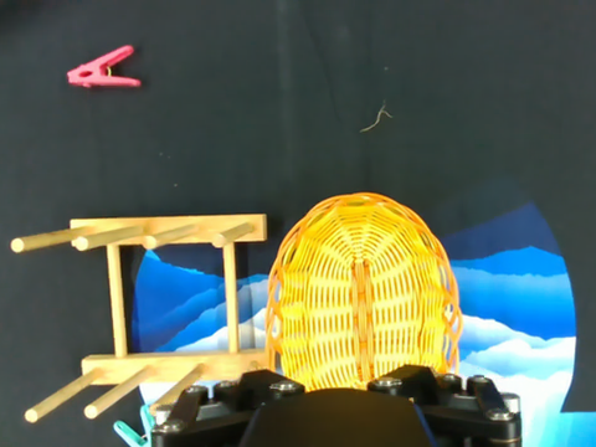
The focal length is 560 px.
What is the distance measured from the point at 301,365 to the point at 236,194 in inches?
5.81

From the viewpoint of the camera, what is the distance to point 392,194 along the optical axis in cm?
44.5

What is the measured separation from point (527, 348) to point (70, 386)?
0.35m

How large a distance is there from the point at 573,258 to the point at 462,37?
19.4 cm

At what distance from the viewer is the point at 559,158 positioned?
1.400 ft

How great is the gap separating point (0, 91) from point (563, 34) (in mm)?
453

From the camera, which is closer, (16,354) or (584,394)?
(584,394)

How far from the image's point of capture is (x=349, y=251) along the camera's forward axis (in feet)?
1.46

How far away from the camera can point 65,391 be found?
1.376 ft

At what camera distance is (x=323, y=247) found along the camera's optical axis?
1.463ft

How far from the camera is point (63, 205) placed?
0.48 meters

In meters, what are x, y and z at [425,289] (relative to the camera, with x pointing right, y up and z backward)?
(0.101, -0.053, -0.437)

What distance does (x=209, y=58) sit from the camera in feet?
1.51

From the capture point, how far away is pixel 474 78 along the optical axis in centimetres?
43.2

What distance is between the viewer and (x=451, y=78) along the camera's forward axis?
1.426 ft

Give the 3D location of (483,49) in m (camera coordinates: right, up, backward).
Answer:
(0.144, 0.136, -0.430)

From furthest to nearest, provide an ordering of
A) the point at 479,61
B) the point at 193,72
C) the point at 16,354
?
the point at 16,354 → the point at 193,72 → the point at 479,61

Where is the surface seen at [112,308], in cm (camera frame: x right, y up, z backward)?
(-15.4, -7.1, -48.1)

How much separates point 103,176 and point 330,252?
19.7 cm

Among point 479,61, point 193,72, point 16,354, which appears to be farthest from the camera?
point 16,354

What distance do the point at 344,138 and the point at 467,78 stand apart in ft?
0.35

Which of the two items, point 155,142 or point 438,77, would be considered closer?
point 438,77

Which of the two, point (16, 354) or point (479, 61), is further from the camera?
point (16, 354)
